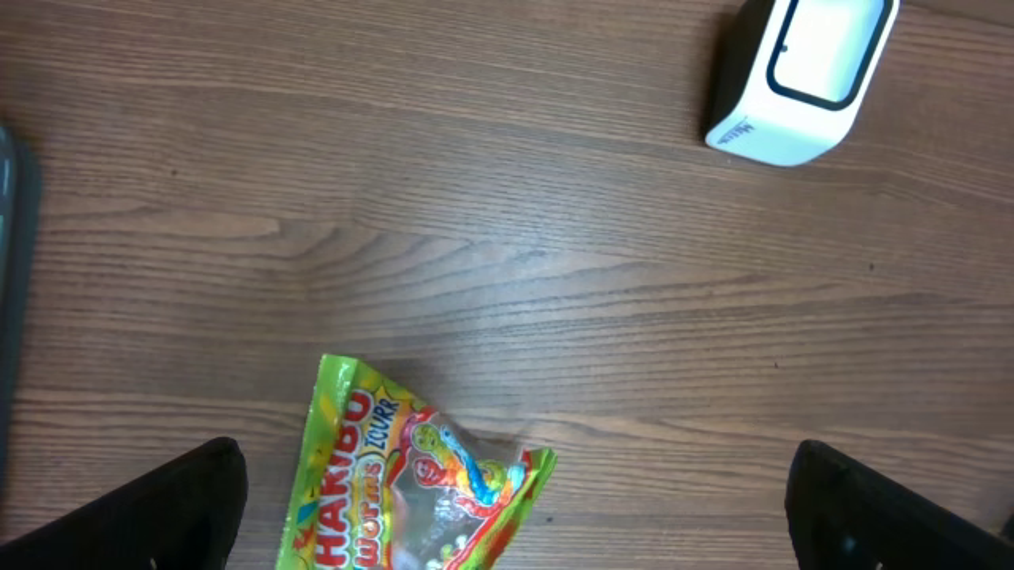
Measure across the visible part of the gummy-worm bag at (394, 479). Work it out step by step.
Physical size ≈ 15.6 cm
Edges: (299, 460), (529, 508)
Size in the image = sqrt((529 - 299)^2 + (508 - 460)^2) = 235 px
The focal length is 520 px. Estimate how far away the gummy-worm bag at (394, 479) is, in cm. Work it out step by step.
Distance = focal length * physical size / size in the image = 520 * 15.6 / 235 = 34.5 cm
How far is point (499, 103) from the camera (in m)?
0.380
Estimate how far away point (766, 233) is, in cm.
41.8
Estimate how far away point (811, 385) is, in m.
0.421
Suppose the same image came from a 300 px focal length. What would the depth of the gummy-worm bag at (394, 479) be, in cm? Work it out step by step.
Distance = focal length * physical size / size in the image = 300 * 15.6 / 235 = 19.9 cm
